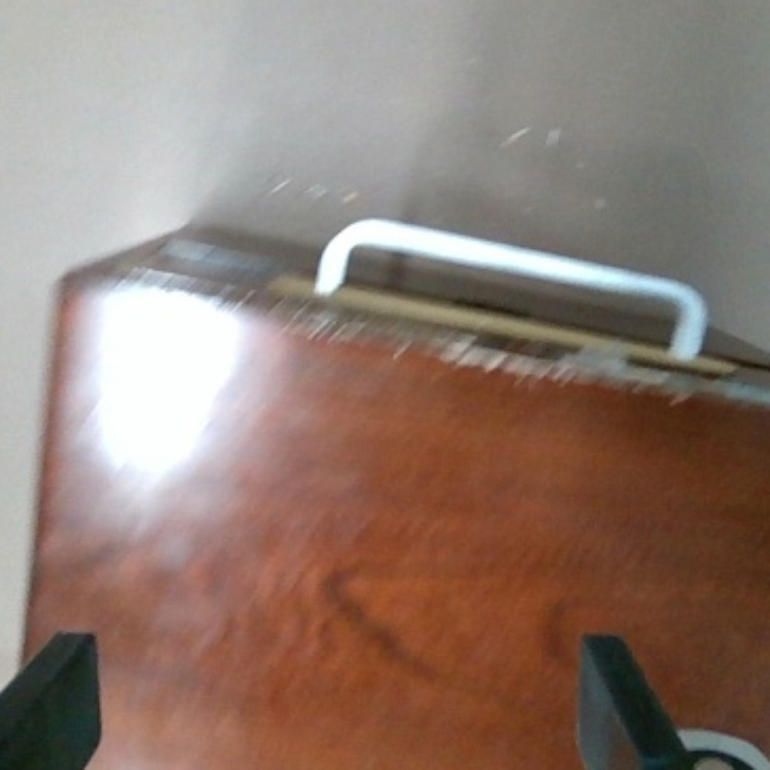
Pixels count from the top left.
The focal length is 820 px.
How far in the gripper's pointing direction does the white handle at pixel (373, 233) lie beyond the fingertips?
About 19.2 centimetres.
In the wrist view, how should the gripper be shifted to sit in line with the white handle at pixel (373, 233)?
0.4 centimetres right, 9.9 centimetres up.
